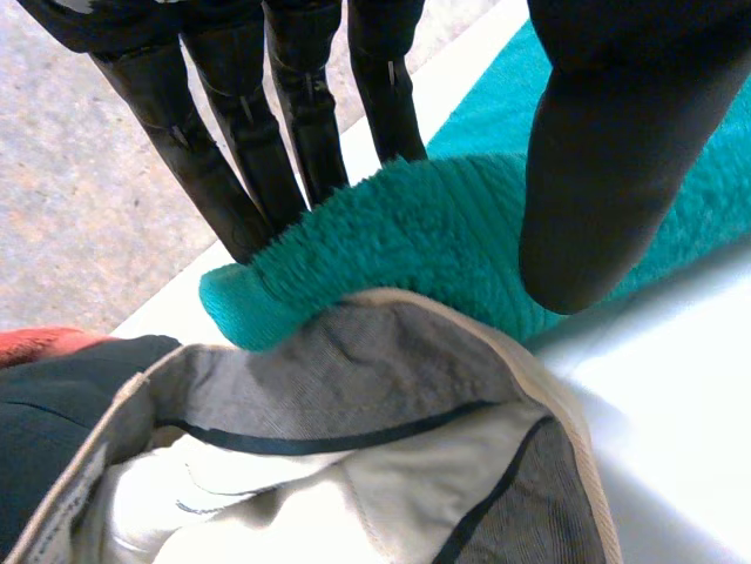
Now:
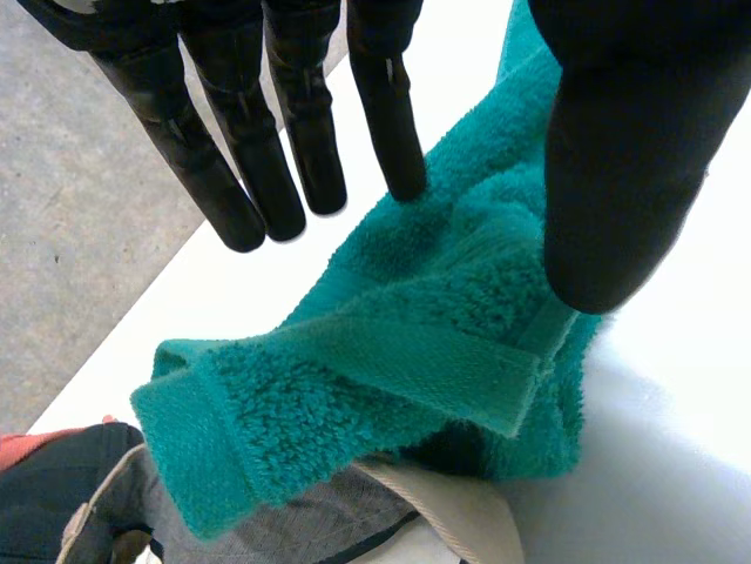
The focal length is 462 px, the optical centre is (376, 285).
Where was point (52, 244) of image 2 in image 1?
[134, 189]
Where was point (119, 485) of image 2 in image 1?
[171, 371]
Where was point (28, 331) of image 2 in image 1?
[99, 266]
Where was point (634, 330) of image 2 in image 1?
[718, 297]
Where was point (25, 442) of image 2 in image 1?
[84, 337]
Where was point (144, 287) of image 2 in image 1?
[209, 245]
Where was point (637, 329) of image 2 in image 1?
[722, 296]
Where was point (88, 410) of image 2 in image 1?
hidden
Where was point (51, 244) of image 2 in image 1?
[133, 188]
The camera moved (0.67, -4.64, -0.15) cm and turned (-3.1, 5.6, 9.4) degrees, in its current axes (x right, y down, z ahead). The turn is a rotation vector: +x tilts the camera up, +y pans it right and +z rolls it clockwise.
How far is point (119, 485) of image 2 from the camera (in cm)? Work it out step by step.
Same point in image 1: (171, 371)
Lens distortion: small
With the camera's turn undone = (171, 371) rotated by (3.1, -5.6, -9.4) degrees = (133, 386)
Shift in y = 386 - 485 = -99 px
Pixels from centre = 386 - 285 = 101 px
Depth = (focal length · move down - pixels from centre · move ahead) / shift = (462 · (-4.64) - 101 · (-0.15)) / (-99) = (-2143.68 - (-15.15)) / (-99) = -2128.53 / (-99) = 21.5 cm
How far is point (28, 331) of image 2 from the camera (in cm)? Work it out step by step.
Same point in image 1: (99, 266)
Lens distortion: small
With the camera's turn undone = (99, 266) rotated by (3.1, -5.6, -9.4) degrees = (32, 291)
Shift in y = 291 - 331 = -40 px
Pixels from centre = 291 - 285 = 6 px
Depth = (focal length · move down - pixels from centre · move ahead) / shift = (462 · (-4.64) - 6 · (-0.15)) / (-40) = (-2143.68 - (-0.9)) / (-40) = -2142.78 / (-40) = 53.6 cm
